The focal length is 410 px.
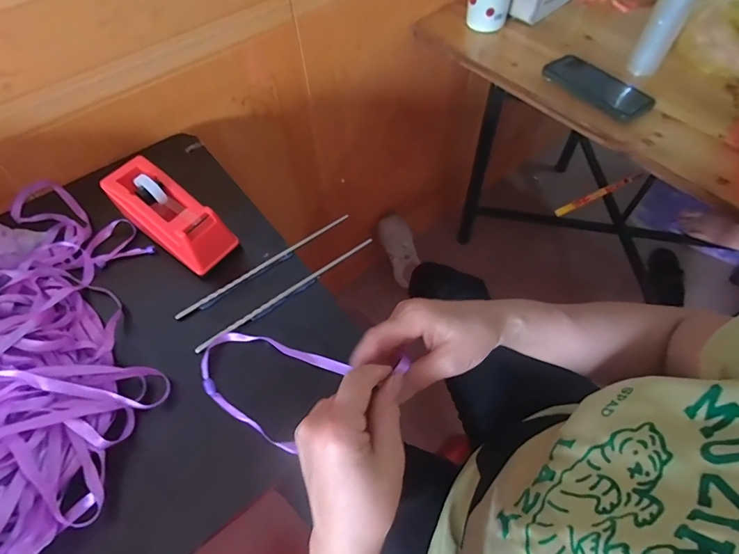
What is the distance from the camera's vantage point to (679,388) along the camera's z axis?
279 millimetres

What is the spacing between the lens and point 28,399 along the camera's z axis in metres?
0.350

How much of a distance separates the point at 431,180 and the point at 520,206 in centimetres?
56.3

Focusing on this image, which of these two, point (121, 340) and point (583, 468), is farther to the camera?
point (121, 340)

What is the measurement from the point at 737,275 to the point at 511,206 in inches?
30.04

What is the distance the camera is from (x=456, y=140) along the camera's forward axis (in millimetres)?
1103

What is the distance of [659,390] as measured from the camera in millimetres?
293

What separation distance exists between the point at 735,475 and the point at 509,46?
0.747 metres

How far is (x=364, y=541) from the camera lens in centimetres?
25.8

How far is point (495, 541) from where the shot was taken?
30.6 centimetres

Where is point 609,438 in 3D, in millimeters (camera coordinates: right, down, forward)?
(170, 115, 292)

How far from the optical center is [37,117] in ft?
1.706

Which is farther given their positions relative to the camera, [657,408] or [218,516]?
[218,516]

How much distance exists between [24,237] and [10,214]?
0.065m

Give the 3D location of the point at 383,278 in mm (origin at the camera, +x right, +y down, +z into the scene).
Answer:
(41, 5, 1177)

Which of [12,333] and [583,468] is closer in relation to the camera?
[583,468]

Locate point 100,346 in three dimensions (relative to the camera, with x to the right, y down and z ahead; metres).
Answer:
(-0.263, 0.068, 0.402)

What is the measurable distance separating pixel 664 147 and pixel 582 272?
0.839 metres

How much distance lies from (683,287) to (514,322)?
1352 mm

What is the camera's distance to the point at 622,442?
280 mm

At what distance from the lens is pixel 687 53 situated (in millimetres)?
671

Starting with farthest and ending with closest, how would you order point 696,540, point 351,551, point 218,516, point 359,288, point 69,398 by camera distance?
point 359,288 > point 218,516 > point 69,398 > point 351,551 > point 696,540

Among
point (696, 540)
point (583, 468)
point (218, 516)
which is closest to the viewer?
point (696, 540)
